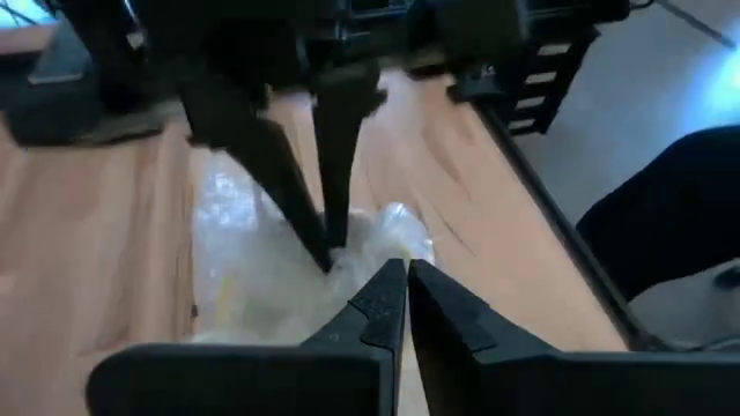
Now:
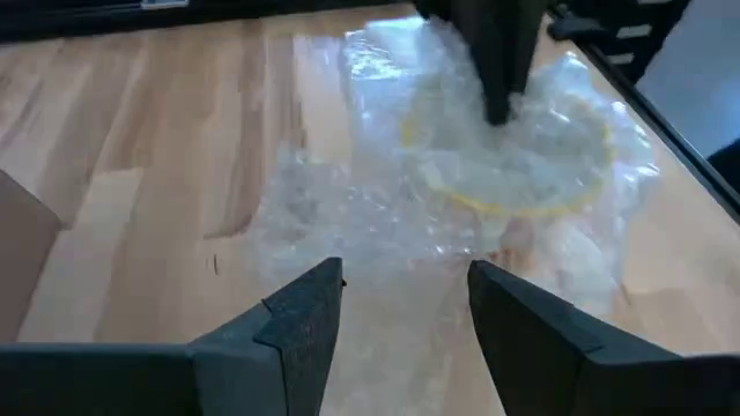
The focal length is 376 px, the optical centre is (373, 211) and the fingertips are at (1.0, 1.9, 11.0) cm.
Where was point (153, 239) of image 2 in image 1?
[20, 361]
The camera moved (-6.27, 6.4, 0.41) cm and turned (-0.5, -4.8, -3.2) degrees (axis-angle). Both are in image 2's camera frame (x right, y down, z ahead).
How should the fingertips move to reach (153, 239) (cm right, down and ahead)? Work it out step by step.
Same point in image 1: (20, 361)
Lens distortion: small
Without the rotation = (20, 361) rotated by (0.5, 4.8, 3.2) degrees = (69, 329)
Parallax in y = 329 - 239 = 90 px
Pixels from centre = 329 - 211 = 118 px
Depth = (focal length × move down - pixels from centre × move ahead) / parallax = (376 × 6.4 - 118 × 0.41) / 90 = (2406.4 - 48.38) / 90 = 2358.02 / 90 = 26.2 cm
Right of the camera ≈ -15.5 cm
Down from the camera ≈ 2.0 cm
From the fingertips = (right, down, depth) - fingertips = (-15.5, 2.0, 26.2) - (1.0, 1.9, 11.0) = (-16.5, 0.1, 15.2) cm
If I closed now, would that point be between the fingertips? no
